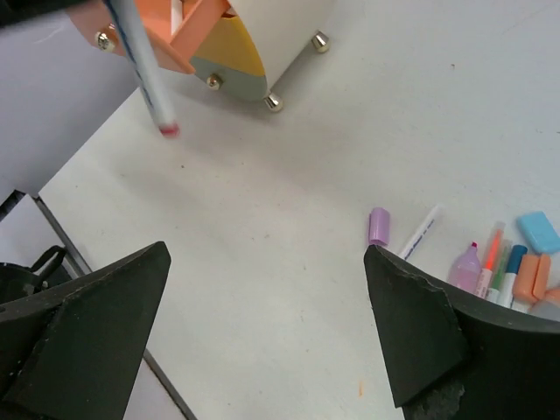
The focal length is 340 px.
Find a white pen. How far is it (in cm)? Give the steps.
Location: (135, 38)
Edges: (135, 70), (156, 61)
Size in the image = sqrt((156 - 135)^2 + (70 - 61)^2) = 23 px
Real size: about 1.0 cm
Distance = focal length * real size / size in the image = 340 * 1.0 / 23 = 14.8 cm
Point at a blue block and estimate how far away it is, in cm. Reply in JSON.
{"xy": [537, 231], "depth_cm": 31.7}
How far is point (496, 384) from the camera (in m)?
0.063
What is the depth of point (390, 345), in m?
0.118
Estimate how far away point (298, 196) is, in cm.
44.3
